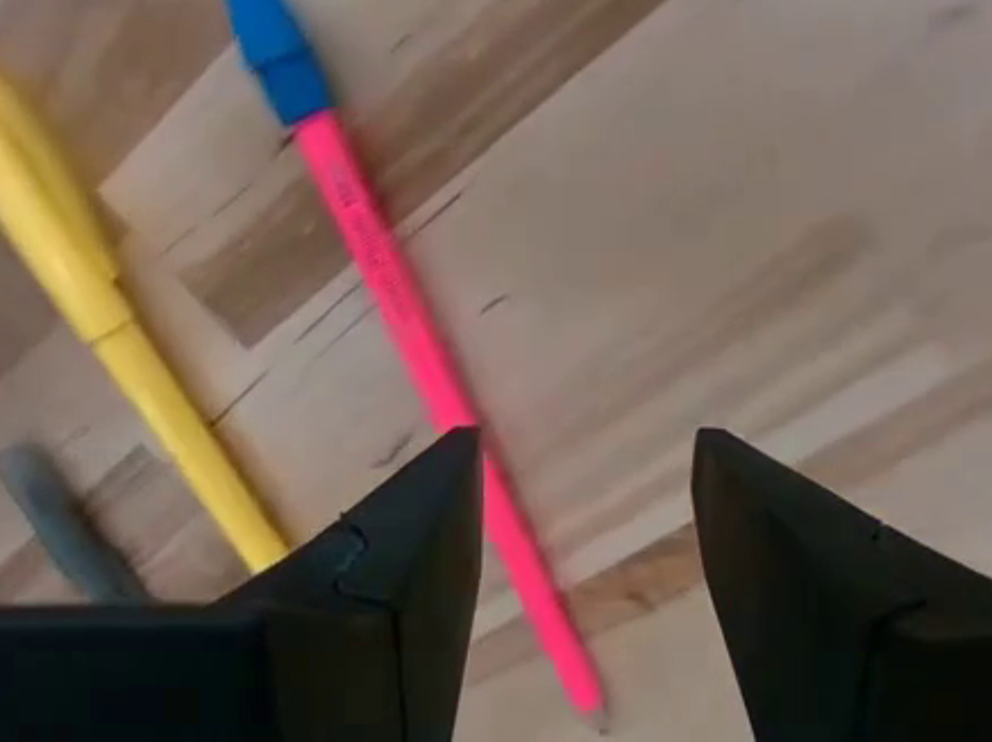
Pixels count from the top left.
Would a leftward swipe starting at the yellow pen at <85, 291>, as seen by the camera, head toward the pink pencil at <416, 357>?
no
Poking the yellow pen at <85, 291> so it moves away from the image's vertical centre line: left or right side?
right
